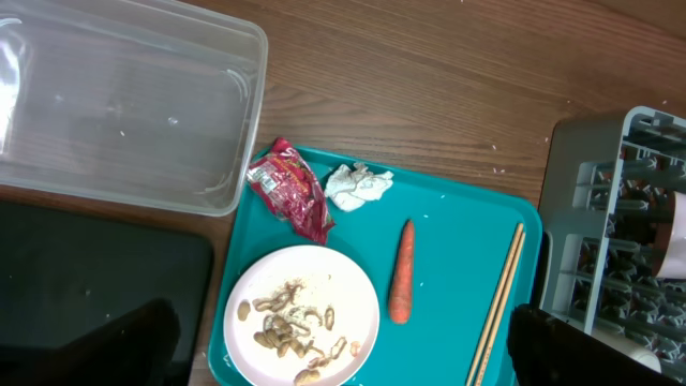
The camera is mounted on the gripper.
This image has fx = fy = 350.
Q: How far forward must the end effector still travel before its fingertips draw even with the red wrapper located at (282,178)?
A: Depth-wise, along the approach, the red wrapper located at (282,178) lies in front of the fingers by 0.301 meters.
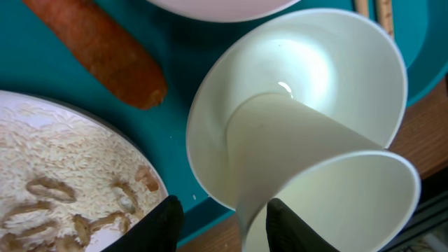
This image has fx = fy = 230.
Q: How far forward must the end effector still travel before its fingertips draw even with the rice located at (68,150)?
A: Depth-wise, along the approach, the rice located at (68,150) lies in front of the fingers by 0.048 meters.
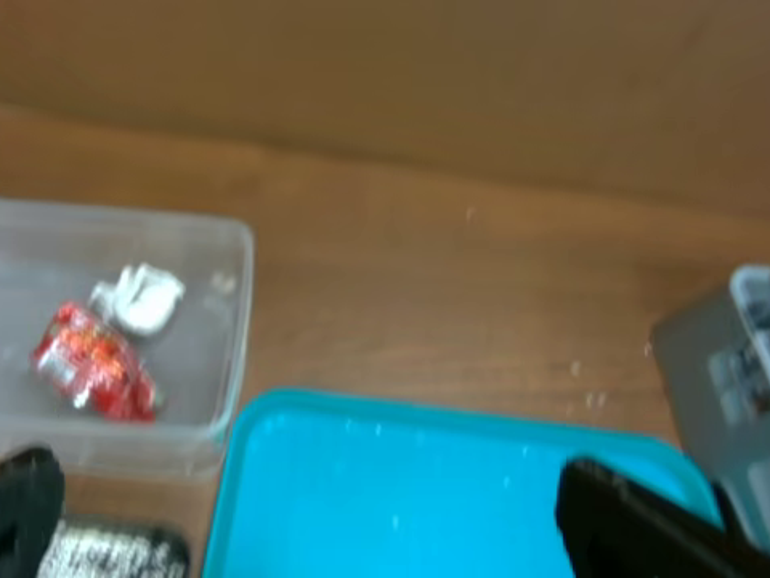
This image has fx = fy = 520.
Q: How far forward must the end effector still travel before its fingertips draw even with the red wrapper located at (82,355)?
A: Depth-wise, along the approach, the red wrapper located at (82,355) lies in front of the fingers by 0.307 meters.
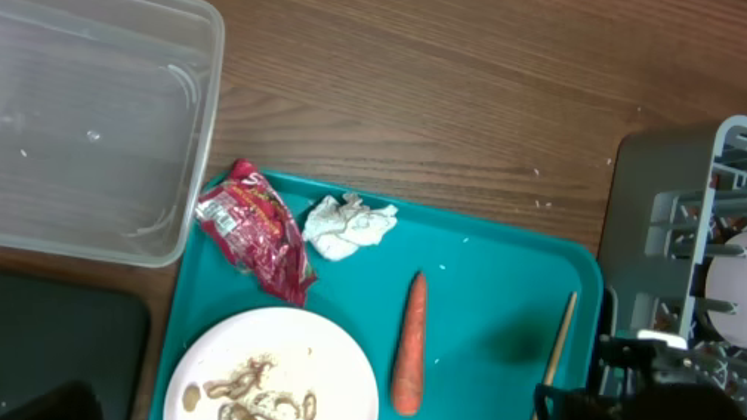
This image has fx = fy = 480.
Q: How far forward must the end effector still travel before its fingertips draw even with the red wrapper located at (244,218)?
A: Depth-wise, along the approach, the red wrapper located at (244,218) lies in front of the fingers by 0.303 meters.
